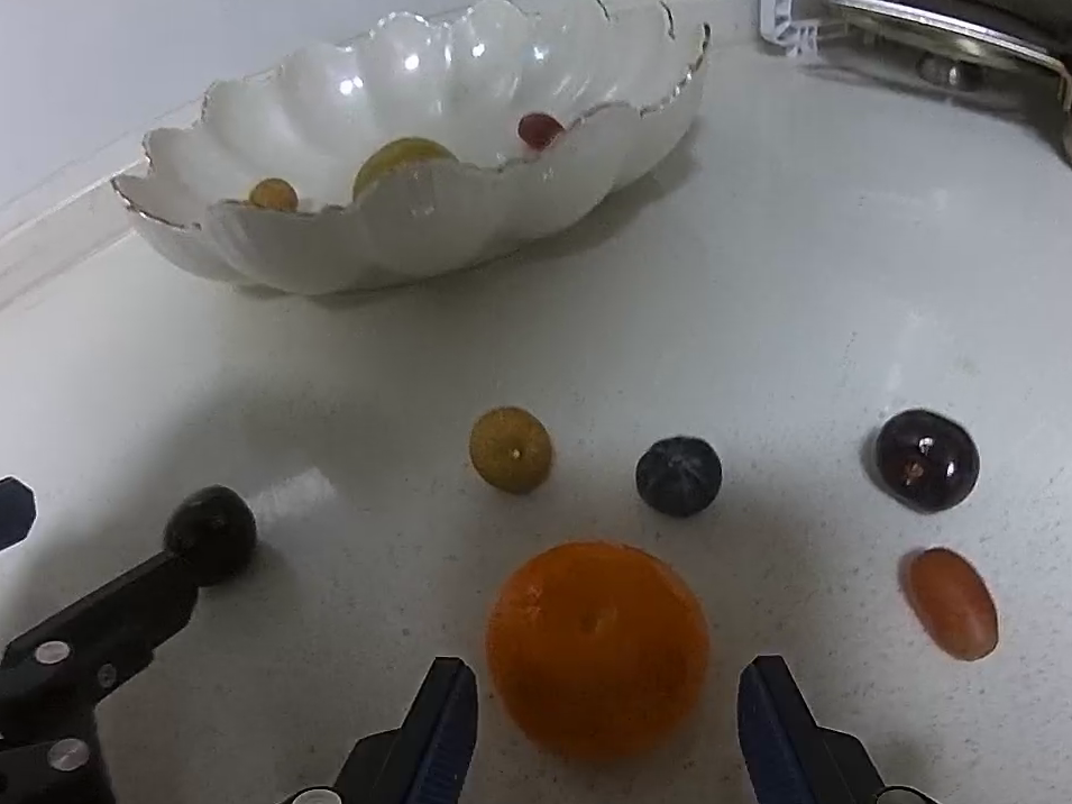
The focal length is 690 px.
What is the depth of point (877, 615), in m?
0.160
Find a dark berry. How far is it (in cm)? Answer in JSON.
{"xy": [681, 472], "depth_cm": 17.7}
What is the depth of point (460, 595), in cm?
17.4
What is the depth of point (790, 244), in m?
0.267
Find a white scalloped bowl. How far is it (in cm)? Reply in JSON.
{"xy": [619, 76], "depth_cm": 31.9}
